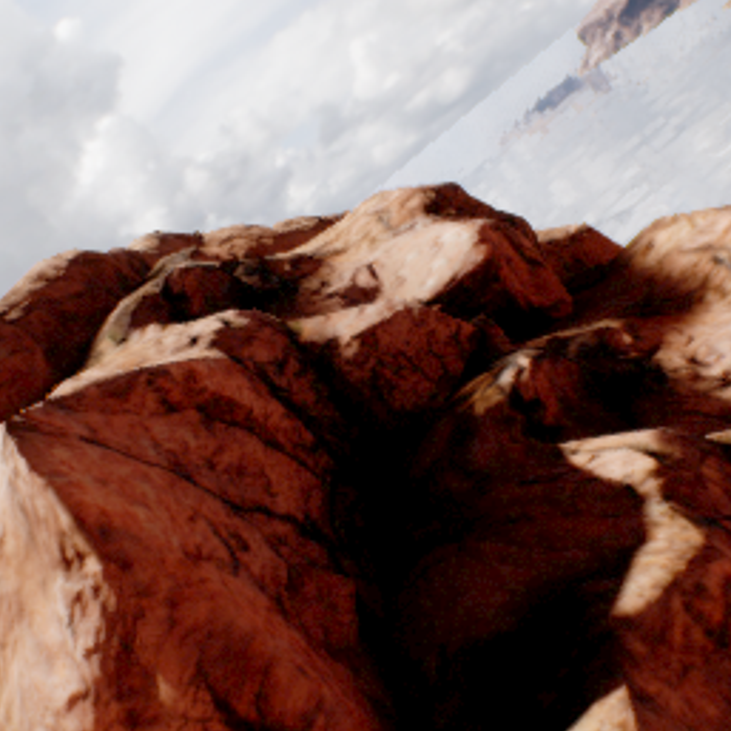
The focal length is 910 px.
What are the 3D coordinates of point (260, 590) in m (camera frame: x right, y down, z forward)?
(-2.68, 5.57, 22.53)

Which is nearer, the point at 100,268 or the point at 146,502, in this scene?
the point at 146,502

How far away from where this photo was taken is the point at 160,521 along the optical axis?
2128 centimetres

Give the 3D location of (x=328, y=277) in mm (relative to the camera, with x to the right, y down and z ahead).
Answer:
(-1782, -3958, 40680)

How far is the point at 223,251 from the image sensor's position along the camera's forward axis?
5265cm

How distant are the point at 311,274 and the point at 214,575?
22009 millimetres

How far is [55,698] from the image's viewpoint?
1929cm

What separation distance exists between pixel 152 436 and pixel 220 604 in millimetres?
7079

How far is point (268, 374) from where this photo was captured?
31348mm

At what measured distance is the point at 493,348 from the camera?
1326 inches

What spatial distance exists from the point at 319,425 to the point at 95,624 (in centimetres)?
1362

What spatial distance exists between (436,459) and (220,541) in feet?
28.8

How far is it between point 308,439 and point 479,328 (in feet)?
28.0

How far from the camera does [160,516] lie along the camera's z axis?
2152cm

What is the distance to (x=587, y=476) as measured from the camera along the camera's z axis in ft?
82.5

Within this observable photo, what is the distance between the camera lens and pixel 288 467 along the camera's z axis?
28.8 metres

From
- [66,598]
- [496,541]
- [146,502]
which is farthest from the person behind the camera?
[496,541]

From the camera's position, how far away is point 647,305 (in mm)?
35472

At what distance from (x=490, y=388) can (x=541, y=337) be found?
20.9 feet

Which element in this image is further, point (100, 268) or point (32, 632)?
point (100, 268)

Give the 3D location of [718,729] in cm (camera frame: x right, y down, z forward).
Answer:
(619, 644, 1647)

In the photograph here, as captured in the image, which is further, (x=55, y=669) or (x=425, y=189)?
(x=425, y=189)

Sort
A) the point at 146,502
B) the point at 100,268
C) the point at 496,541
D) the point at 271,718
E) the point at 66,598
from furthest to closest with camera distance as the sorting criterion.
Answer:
the point at 100,268 > the point at 496,541 > the point at 146,502 > the point at 66,598 > the point at 271,718
